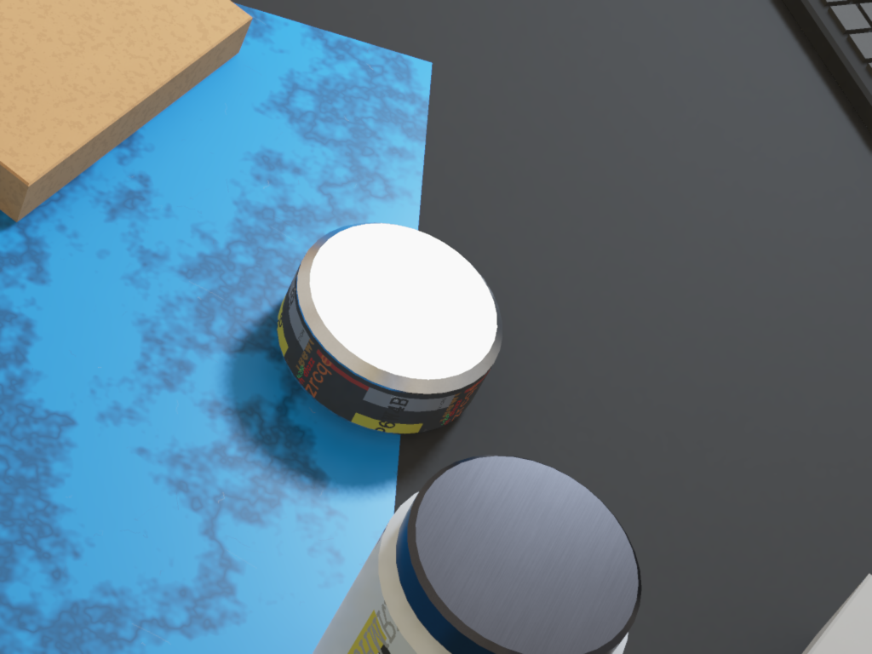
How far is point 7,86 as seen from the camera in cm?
97.2

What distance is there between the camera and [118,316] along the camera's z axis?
3.114 feet

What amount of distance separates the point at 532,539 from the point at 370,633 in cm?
5.9

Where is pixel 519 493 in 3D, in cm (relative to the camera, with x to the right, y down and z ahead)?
(2.6, 5.3, 78.1)

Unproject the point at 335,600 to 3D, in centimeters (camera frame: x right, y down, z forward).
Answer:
(-3.7, 10.0, 90.0)

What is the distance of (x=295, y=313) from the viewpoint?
37.27 inches

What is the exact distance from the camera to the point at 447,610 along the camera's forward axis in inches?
29.26

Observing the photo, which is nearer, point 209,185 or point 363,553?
point 363,553

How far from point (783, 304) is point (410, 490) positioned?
225 mm

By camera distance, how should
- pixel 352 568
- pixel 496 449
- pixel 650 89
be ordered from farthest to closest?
pixel 650 89 > pixel 496 449 > pixel 352 568

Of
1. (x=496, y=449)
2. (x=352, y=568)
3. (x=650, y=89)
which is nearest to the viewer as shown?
(x=352, y=568)

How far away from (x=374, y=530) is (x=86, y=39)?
240mm

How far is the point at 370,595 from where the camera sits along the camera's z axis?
0.773m

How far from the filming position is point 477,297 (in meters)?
0.971

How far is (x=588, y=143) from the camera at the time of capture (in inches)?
43.53

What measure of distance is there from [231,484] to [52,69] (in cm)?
19.3

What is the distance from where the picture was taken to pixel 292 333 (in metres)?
0.950

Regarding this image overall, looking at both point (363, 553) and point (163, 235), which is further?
point (163, 235)

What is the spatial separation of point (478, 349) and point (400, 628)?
21.6 cm

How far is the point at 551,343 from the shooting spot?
3.346 ft

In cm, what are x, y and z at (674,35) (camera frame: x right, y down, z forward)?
(11.4, -13.9, 117.5)

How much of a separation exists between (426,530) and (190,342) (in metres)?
0.222
